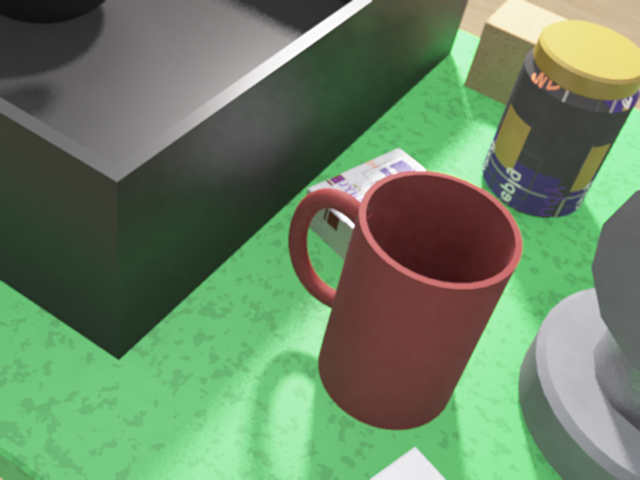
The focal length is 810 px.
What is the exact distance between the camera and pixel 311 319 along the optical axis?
0.445m

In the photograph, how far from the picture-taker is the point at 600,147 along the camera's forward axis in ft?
1.621

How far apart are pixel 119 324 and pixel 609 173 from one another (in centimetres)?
37.7

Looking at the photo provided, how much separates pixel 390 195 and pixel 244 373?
0.119 metres

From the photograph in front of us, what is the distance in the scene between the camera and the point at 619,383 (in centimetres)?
38.6

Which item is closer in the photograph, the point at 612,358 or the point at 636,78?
the point at 612,358

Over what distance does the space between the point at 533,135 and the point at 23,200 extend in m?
0.298

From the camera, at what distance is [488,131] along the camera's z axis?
1.967 ft

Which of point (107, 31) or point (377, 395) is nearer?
point (377, 395)

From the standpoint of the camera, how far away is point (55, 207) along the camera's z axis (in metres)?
0.357

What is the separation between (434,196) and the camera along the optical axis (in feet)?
1.268

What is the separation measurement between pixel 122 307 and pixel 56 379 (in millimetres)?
51

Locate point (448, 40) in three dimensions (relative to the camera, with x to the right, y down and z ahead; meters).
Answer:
(0.102, -0.159, 0.643)

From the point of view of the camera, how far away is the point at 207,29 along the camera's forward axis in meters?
0.627

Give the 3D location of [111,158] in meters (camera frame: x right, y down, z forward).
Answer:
(-0.130, -0.051, 0.505)

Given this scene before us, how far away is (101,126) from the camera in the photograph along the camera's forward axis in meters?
0.525

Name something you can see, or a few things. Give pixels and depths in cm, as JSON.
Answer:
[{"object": "jar", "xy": [562, 118], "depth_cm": 47.9}]

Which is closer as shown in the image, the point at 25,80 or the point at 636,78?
the point at 636,78
